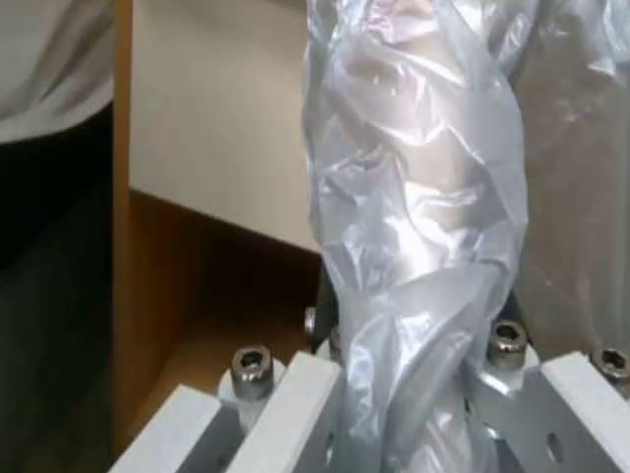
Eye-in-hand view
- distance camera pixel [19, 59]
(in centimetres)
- Roughly 33.9 cm.
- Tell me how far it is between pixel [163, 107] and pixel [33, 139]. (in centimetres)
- Around 12.0 cm, point to point.
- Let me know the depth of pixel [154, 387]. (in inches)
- The camera is 21.1 in from pixel [154, 387].
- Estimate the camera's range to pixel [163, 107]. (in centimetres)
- It's roughly 35.1 cm from the lens.
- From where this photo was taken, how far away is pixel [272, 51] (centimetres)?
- Around 32.0 cm.
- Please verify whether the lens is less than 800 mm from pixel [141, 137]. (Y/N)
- Y
